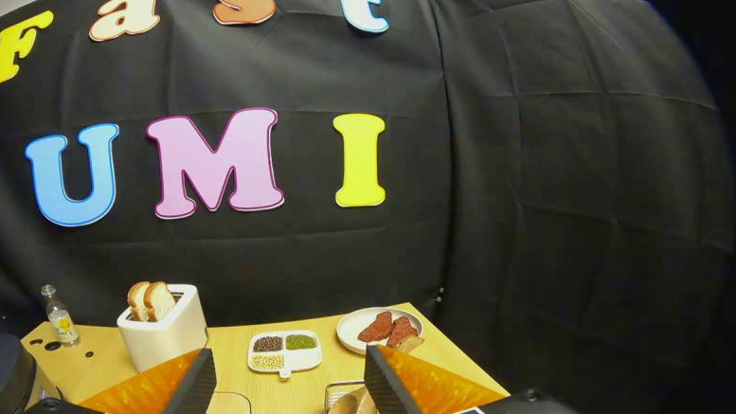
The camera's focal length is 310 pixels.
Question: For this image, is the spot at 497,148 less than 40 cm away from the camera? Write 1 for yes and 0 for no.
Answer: 0

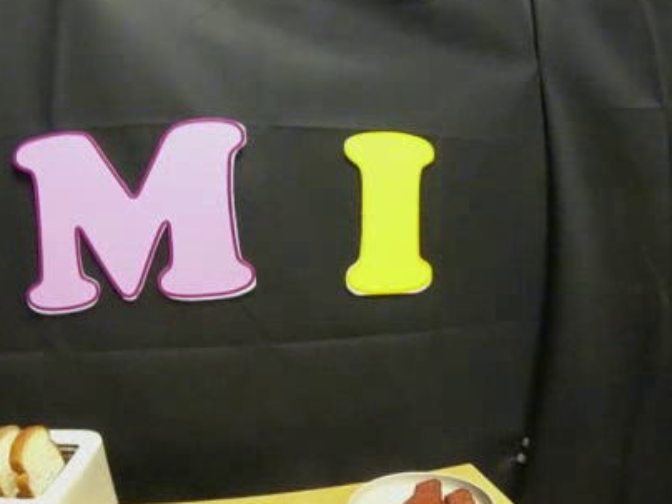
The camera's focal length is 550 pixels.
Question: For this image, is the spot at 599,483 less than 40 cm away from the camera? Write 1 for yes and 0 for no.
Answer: 0

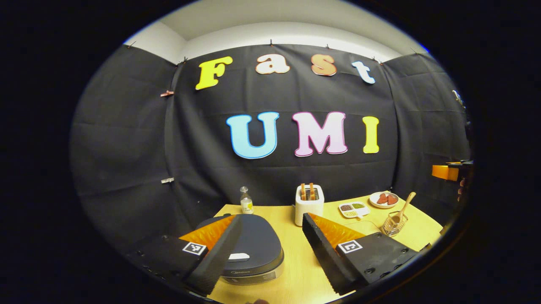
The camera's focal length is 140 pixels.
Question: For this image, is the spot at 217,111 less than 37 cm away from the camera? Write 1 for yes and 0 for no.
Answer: 0

